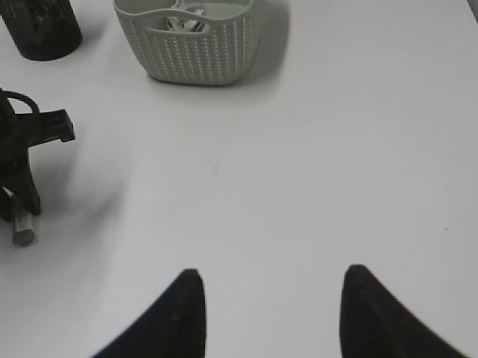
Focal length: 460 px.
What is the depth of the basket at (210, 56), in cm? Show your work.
Actual size ≈ 13.8 cm
Edge pixels: (129, 42), (257, 42)
Size in the image = 257 - 129 = 128 px
Depth = focal length * actual size / size in the image = 460 * 13.8 / 128 = 49.6 cm
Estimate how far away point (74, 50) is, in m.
0.577
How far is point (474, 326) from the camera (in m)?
0.347
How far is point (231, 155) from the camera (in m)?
0.457
